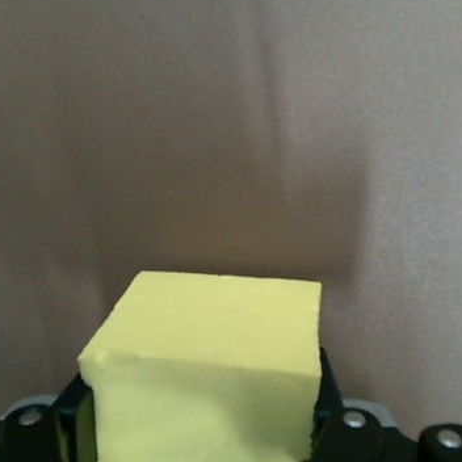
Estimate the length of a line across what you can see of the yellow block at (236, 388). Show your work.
Real span ≈ 5.6 cm
Endpoints: (93, 388), (318, 388)
Span in pixels = 318 − 93 = 225 px
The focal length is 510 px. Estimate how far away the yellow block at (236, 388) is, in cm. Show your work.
Depth = focal length × real span / span in pixels = 510 × 5.6 / 225 = 12.7 cm
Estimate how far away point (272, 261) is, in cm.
18.1
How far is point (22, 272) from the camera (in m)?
0.192
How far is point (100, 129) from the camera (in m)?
0.176
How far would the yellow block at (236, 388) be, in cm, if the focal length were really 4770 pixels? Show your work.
Depth = focal length × real span / span in pixels = 4770 × 5.6 / 225 = 118.7 cm
